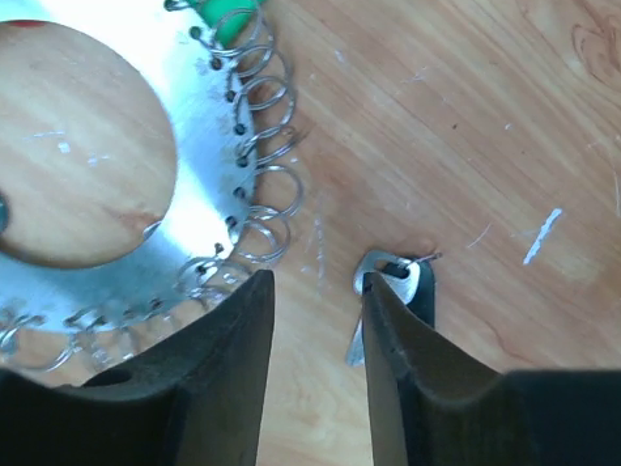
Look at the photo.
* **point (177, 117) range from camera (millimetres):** 179
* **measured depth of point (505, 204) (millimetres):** 197
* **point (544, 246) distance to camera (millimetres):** 203
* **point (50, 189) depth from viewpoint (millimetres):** 191
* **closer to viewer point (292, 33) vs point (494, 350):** point (292, 33)
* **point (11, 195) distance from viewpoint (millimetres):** 192
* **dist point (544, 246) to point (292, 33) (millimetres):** 130
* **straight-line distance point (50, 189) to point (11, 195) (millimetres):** 15
